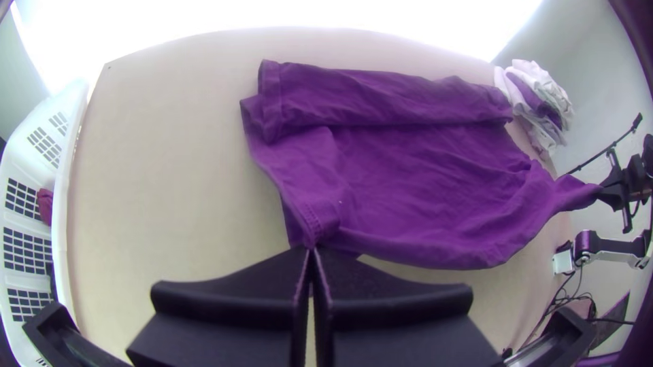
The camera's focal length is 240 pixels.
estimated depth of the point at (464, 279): 263 millimeters
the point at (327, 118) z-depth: 279 millimeters
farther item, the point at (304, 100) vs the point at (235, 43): the point at (235, 43)
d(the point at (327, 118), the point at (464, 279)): 294 millimeters
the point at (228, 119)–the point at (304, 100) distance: 101 millimeters
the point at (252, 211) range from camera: 249 millimeters
